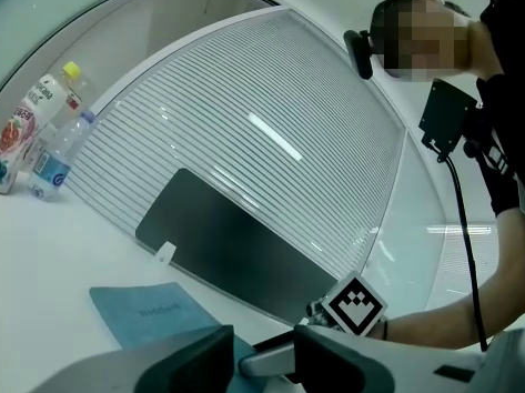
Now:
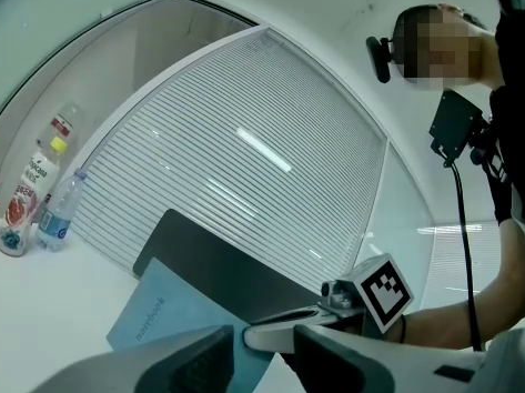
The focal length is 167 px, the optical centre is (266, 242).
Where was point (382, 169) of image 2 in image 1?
[400, 157]
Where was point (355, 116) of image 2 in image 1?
[375, 101]
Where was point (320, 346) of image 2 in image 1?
on the gripper
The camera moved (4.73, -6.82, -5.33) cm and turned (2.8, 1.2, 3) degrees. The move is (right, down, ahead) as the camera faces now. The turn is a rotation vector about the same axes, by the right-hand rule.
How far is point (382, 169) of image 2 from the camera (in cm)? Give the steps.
Same point in image 1: (400, 157)
Lens distortion: too large to triangulate
Depth ≈ 98.2 cm
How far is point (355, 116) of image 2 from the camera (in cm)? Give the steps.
Same point in image 1: (375, 101)
Lens distortion: too large to triangulate
Depth ≈ 93.4 cm
